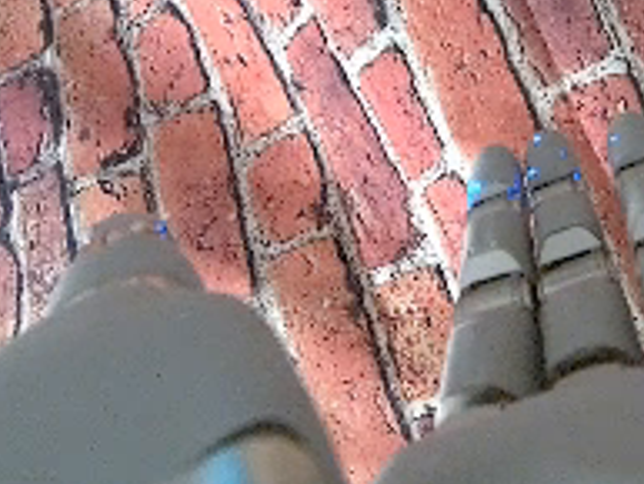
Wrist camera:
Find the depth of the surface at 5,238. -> 70.4 centimetres.
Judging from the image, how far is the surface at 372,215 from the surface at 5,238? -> 32.5 centimetres.
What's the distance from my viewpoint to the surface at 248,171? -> 63.8 centimetres.
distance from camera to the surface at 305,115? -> 62.5 centimetres.
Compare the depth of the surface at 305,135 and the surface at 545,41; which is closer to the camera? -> The surface at 545,41.
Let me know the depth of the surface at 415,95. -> 51.8 centimetres.
